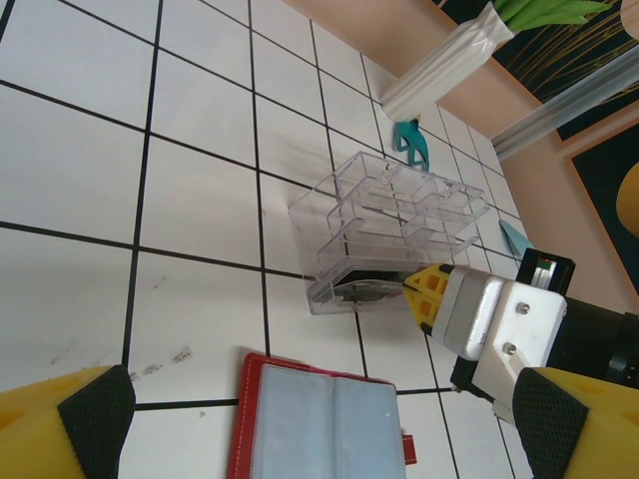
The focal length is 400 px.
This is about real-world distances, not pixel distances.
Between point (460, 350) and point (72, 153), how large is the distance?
268 mm

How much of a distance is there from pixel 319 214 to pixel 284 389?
7.05 inches

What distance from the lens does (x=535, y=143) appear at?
2.755 ft

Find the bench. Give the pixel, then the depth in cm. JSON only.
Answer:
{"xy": [80, 130], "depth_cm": 27.2}

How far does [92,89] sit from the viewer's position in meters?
0.291

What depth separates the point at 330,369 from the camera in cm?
32.4

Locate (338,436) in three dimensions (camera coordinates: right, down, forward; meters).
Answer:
(0.016, 0.144, 0.291)

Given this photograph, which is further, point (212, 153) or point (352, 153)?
point (352, 153)

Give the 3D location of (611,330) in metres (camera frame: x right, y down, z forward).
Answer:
(0.159, 0.048, 0.211)

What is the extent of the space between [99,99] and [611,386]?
33.6cm

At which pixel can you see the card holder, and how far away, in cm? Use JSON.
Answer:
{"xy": [300, 429], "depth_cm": 27.4}

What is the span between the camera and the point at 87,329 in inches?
8.88

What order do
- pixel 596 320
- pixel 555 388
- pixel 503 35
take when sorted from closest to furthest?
1. pixel 555 388
2. pixel 596 320
3. pixel 503 35

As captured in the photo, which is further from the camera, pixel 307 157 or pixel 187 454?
pixel 307 157

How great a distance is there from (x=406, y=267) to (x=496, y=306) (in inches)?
6.75

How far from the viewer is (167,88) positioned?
13.28 inches

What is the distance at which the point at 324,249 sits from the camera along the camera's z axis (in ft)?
1.176

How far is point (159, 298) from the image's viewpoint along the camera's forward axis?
25.9 cm

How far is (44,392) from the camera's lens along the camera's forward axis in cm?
7.7
